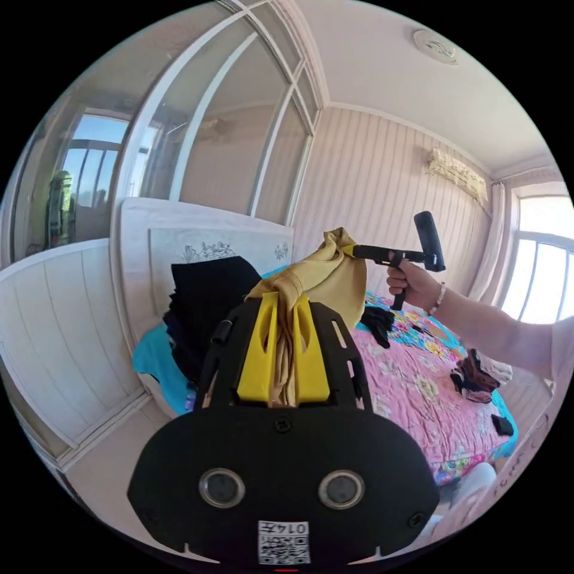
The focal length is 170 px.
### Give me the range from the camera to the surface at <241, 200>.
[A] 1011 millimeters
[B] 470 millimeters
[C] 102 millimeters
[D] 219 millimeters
A

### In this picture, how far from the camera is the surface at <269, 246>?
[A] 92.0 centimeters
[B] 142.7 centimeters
B

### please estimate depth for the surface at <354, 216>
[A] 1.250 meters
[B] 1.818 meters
B

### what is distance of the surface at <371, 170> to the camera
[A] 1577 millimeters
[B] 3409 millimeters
A

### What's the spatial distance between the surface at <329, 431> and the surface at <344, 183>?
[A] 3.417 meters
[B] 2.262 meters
B

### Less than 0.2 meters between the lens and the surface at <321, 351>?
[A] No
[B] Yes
B

